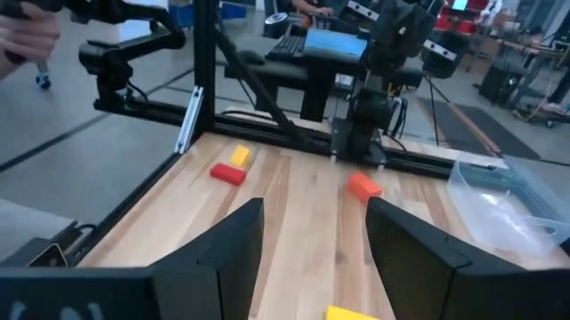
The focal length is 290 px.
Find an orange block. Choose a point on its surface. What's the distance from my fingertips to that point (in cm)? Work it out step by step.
Where the fingertips would meet: pixel (317, 211), depth ≈ 10.9 cm
Orange block: pixel (363, 185), depth ≈ 53.8 cm
Forward = object depth − fingertip depth = 53.8 − 10.9 = 42.9 cm
Right of the fingertips ≈ 12.8 cm
Down from the fingertips ≈ 2.5 cm
Total distance = √(forward² + right² + down²) = √(42.9² + 12.8² + 2.5²) = 44.8 cm
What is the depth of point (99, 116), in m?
2.431
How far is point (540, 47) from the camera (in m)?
4.143
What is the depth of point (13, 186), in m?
1.619
